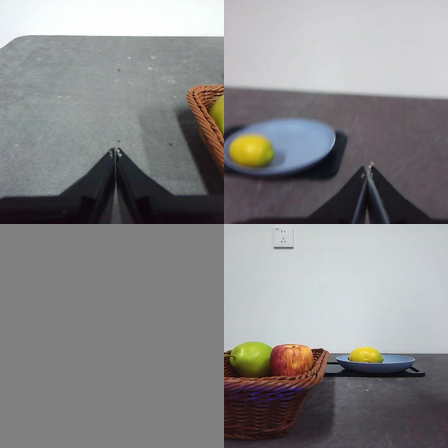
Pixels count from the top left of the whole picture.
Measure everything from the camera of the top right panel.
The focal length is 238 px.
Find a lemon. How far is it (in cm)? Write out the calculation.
Position in the image: (251, 151)
Opposite edges: (251, 133), (251, 167)
Apparent size = 167 - 133 = 34 px
Physical size ≈ 5.7 cm
Depth = focal length * physical size / apparent size = 238 * 5.7 / 34 = 39.9 cm
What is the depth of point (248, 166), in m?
0.382
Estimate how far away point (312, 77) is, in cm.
78.3
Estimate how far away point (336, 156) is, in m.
0.459
